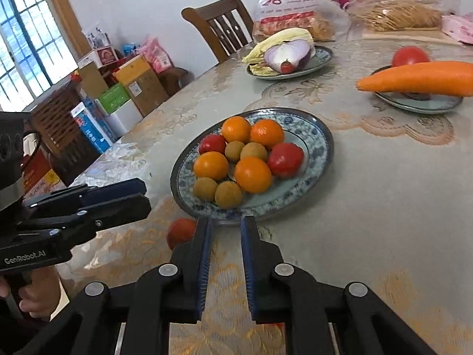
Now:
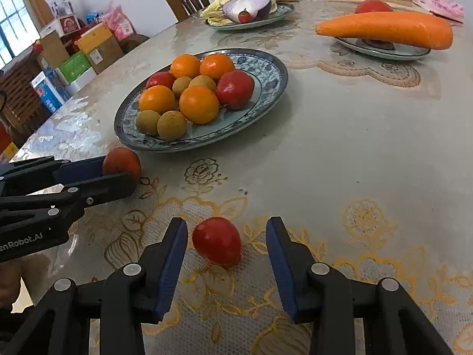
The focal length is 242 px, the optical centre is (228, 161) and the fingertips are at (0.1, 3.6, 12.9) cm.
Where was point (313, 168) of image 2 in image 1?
[354, 239]
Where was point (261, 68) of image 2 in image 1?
[307, 131]
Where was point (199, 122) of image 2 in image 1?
[253, 192]
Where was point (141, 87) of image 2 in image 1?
[192, 145]
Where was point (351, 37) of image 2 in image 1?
[390, 91]
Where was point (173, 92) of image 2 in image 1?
[226, 157]
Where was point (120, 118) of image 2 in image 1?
[175, 180]
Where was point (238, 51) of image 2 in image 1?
[284, 111]
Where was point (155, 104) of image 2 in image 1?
[211, 170]
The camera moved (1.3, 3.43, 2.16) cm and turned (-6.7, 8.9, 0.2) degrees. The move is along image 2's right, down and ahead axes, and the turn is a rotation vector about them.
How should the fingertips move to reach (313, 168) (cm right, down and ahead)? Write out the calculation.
Match in image 1: (354, 239)
Lens distortion: too large to triangulate
Estimated depth ≈ 15.3 cm
Right of the camera ≈ 5.6 cm
Down from the camera ≈ 0.4 cm
From the fingertips = (right, down, depth) - fingertips = (5.6, 0.4, 15.3) - (0.1, 3.6, 12.9) = (5.5, -3.2, 2.4) cm
Between the fingers? no
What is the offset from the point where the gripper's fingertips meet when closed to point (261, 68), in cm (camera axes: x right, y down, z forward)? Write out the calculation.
Match in image 1: (307, 131)
Lens distortion: too large to triangulate
Estimated depth ≈ 23.9 cm
Right of the camera ≈ 3.5 cm
Down from the camera ≈ -9.8 cm
From the fingertips = (right, down, depth) - fingertips = (3.5, -9.8, 23.9) - (0.1, 3.6, 12.9) = (3.4, -13.4, 11.0) cm
Between the fingers? no
